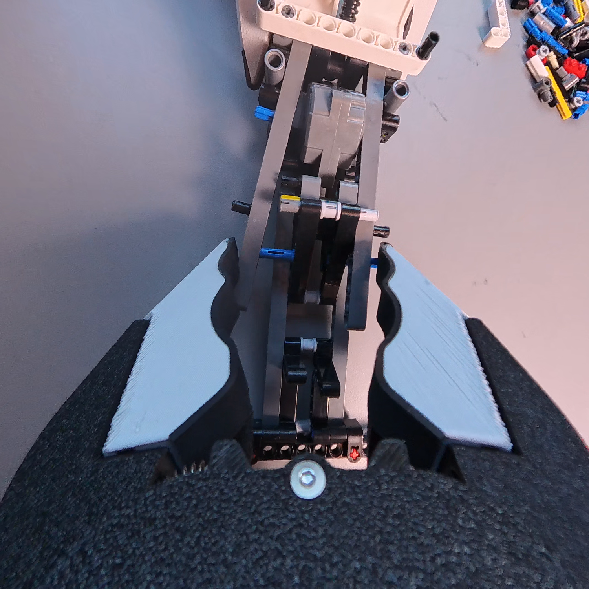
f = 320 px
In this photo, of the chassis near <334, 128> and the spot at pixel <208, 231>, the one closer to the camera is the chassis near <334, 128>.
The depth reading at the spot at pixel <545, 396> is 7 cm.
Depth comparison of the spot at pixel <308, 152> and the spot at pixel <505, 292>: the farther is the spot at pixel <505, 292>.
